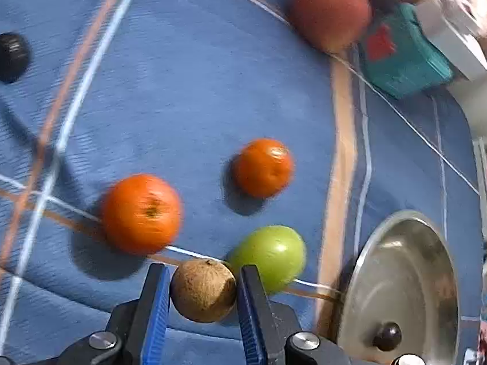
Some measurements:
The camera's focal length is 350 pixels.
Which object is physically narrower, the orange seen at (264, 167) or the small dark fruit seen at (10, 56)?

small dark fruit

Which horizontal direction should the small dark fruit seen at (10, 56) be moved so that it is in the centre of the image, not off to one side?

right

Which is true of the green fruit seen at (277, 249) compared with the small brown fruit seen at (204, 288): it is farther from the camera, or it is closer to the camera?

farther

